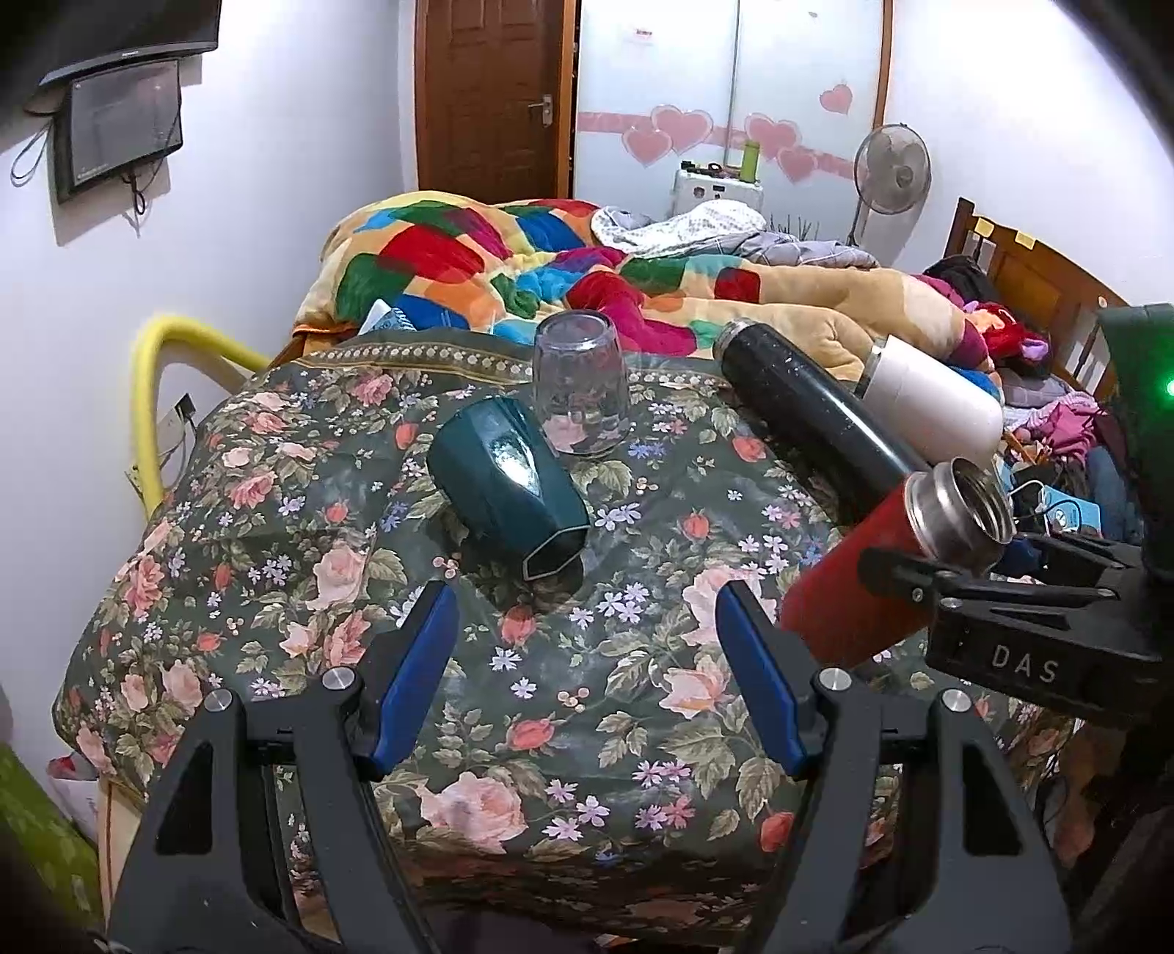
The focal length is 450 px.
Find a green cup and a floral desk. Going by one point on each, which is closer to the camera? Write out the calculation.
Green cup: pixel (507, 485), depth ≈ 21.5 cm
Floral desk: pixel (514, 734), depth ≈ 17.8 cm
Depths: 17.8 < 21.5
Closer to the camera: floral desk
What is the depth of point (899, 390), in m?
0.285
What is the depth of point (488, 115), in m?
1.874
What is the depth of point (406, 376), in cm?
50.3
